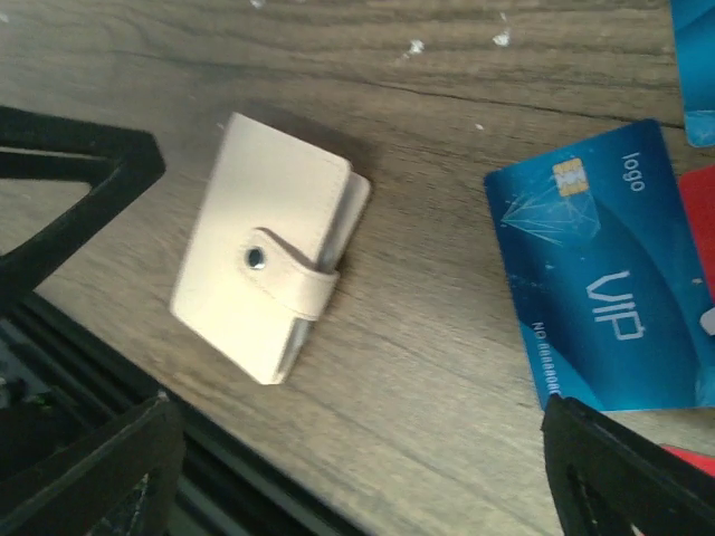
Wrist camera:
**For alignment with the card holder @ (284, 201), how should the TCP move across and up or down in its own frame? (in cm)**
3.2cm left, 2.0cm up

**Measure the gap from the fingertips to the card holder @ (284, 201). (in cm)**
10.8cm

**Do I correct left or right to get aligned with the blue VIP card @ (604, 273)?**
right

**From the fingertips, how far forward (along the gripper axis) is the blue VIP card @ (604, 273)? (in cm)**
5.2cm

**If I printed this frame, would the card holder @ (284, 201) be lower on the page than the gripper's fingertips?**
no

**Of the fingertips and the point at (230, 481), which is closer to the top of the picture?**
the fingertips

